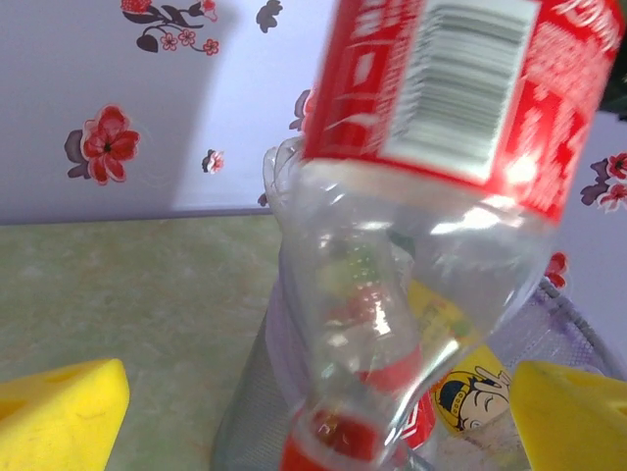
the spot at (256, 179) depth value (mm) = 693
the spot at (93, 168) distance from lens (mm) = 521
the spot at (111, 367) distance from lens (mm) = 87
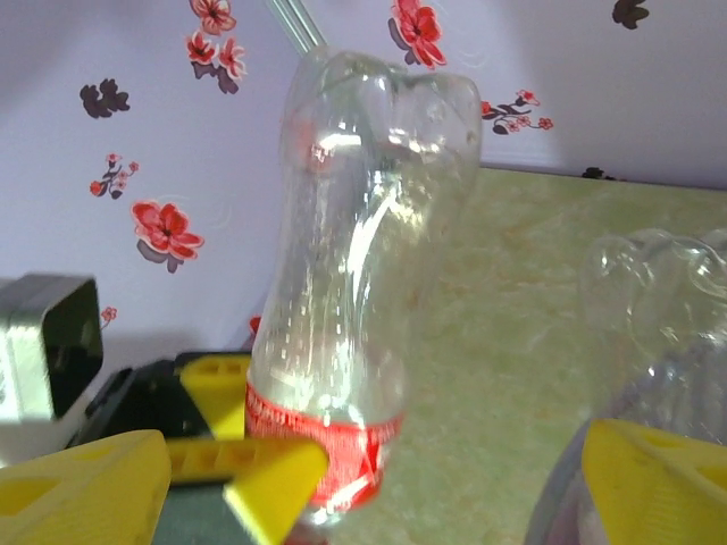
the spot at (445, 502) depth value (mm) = 458
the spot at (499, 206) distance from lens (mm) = 660
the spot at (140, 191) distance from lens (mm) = 620
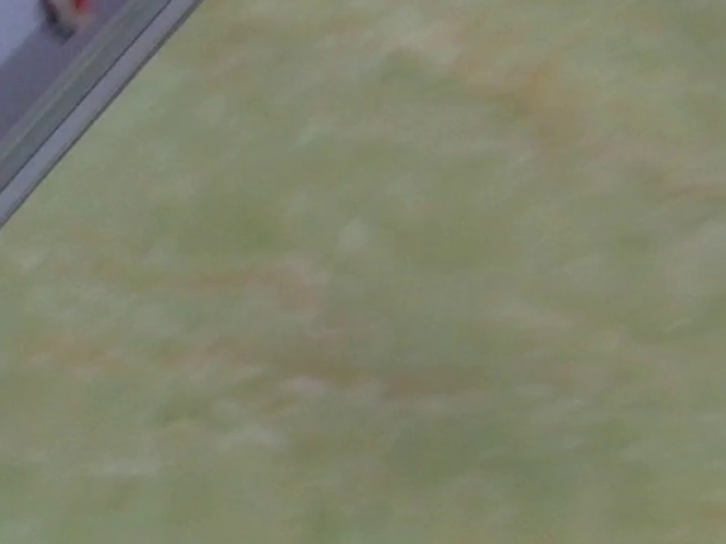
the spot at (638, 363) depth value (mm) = 273
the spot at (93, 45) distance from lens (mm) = 401
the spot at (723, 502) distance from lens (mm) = 242
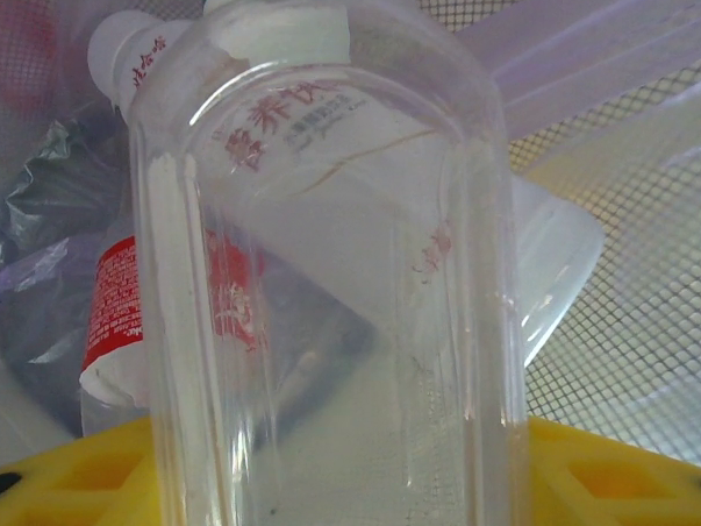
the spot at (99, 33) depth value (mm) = 177
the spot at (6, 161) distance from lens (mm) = 248
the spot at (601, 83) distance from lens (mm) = 126
